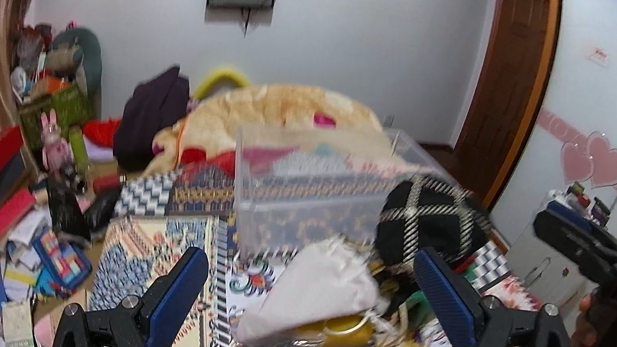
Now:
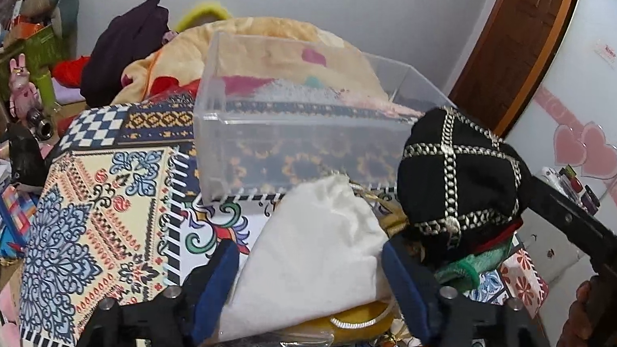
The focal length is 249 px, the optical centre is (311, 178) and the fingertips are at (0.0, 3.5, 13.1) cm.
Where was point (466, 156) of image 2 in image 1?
[424, 215]
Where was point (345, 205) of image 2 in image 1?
[339, 256]
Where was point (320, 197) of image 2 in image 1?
[322, 252]
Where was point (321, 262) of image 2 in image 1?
[319, 293]
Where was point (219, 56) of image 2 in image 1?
[242, 134]
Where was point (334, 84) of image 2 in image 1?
[342, 149]
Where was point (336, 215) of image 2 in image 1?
[332, 263]
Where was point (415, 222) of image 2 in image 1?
[388, 266]
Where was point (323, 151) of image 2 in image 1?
[328, 216]
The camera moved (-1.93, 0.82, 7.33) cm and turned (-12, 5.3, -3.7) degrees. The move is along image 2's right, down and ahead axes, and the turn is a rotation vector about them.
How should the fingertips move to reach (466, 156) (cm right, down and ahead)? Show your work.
Same point in image 1: (424, 215)
Lens distortion: too large to triangulate
Estimated depth ≈ 12.9 cm
Right of the camera ≈ 9.3 cm
Down from the camera ≈ -1.3 cm
Offset = (right, down, depth) - fingertips = (9.3, -1.3, 12.9) - (0.0, 3.5, 13.1) = (9.3, -4.8, -0.2) cm
If I closed now, would that point be between the fingertips? no
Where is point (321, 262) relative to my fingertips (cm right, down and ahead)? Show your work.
Same point in image 1: (319, 293)
Lens distortion: small
With the camera's turn undone = (319, 293) rotated by (12, -5.3, 3.7) degrees = (291, 234)
Disparity in x = 291 - 321 = -30 px
Pixels from centre = 291 - 311 = -20 px
Depth = (focal length × move right - pixels from centre × move ahead) / disparity = (249 × (-1.93) - (-20) × 7.33) / (-30) = (-480.57 - (-146.6)) / (-30) = -333.97 / (-30) = 11.1 cm
Right of the camera ≈ 0.5 cm
Down from the camera ≈ 3.9 cm
Offset = (right, down, depth) - fingertips = (0.5, 3.9, 11.1) - (0.0, 3.5, 13.1) = (0.5, 0.4, -2.0) cm
If I closed now, would that point be between the fingertips? yes
